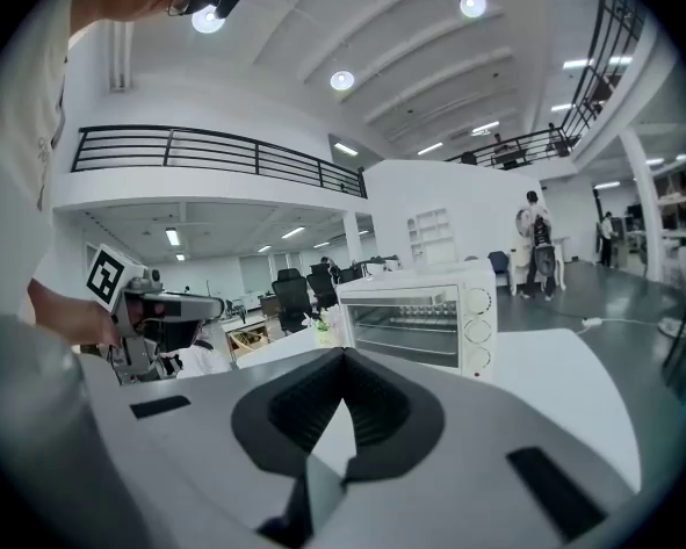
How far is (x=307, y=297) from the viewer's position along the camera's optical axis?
254.1cm

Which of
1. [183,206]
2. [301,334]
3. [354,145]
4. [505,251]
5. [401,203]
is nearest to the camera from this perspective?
[301,334]

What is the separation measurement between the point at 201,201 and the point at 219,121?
5.655 ft

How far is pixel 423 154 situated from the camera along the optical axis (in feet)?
22.16

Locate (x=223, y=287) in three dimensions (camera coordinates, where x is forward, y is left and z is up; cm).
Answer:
(645.4, 494.0, -57.3)

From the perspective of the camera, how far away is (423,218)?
3.61 meters

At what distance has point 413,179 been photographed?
3.61 metres

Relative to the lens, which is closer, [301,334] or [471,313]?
[471,313]

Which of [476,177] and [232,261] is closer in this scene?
[476,177]

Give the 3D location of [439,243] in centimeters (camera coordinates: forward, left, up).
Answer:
(348.9, -209.0, 66.4)

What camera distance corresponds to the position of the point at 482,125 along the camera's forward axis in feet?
14.41

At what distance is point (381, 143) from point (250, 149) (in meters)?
5.35

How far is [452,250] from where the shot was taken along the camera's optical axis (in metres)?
3.35

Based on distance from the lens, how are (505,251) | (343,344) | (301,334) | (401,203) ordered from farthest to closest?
(401,203) → (505,251) → (301,334) → (343,344)

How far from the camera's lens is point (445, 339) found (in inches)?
14.49

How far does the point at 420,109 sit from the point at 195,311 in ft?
25.48

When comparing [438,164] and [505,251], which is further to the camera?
[438,164]

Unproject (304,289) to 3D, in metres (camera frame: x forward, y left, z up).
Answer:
(2.546, 0.563, -0.225)

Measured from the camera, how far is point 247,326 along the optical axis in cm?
230.3

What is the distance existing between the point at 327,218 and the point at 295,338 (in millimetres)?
4615

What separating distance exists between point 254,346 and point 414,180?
4.61 m

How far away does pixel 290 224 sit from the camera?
4.81 m

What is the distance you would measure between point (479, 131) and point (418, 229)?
20.053 feet
